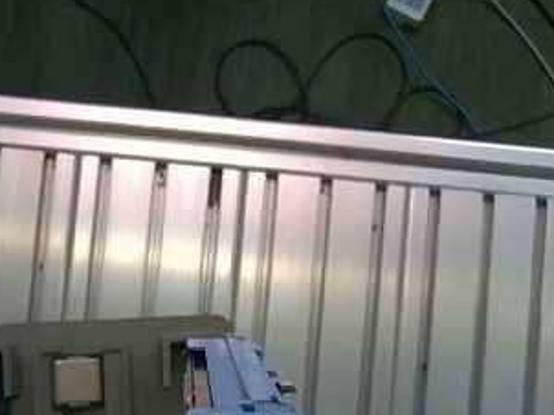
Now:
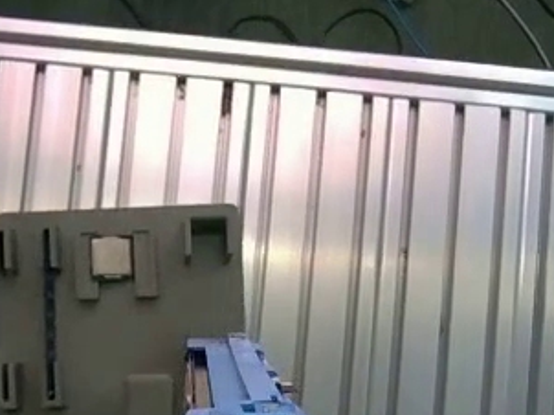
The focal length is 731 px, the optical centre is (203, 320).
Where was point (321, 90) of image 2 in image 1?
[326, 177]
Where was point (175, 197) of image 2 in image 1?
[154, 305]
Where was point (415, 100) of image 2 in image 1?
[436, 188]
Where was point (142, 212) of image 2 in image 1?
[114, 325]
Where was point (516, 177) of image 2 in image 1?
[553, 279]
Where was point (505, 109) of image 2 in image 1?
[541, 198]
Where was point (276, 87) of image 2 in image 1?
[272, 173]
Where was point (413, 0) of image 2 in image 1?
[419, 24]
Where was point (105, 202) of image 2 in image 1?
[72, 312]
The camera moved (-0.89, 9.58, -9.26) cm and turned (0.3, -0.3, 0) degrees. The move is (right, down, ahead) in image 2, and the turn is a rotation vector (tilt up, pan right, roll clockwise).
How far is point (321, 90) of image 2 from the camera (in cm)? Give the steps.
Same point in image 1: (326, 177)
Lens distortion: small
With the camera's turn undone = (326, 177) rotated by (-0.3, 0.3, 0) degrees = (330, 181)
Disparity in y = 181 - 90 = 91 px
Pixels from centre = 181 - 320 = -139 px
Depth = (focal length · move down - pixels from centre · move ahead) / disparity = (731 · 9.58 - (-139) · (-9.26)) / 91 = (7002.98 - 1287.14) / 91 = 5715.84 / 91 = 62.8 cm
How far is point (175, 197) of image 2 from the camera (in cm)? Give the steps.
Same point in image 1: (154, 305)
Lens distortion: small
With the camera's turn undone = (154, 305) rotated by (-0.3, 0.3, 0) degrees = (158, 309)
Disparity in y = 309 - 197 = 112 px
Pixels from centre = 309 - 320 = -11 px
Depth = (focal length · move down - pixels from centre · move ahead) / disparity = (731 · 9.58 - (-11) · (-9.26)) / 112 = (7002.98 - 101.86) / 112 = 6901.12 / 112 = 61.6 cm
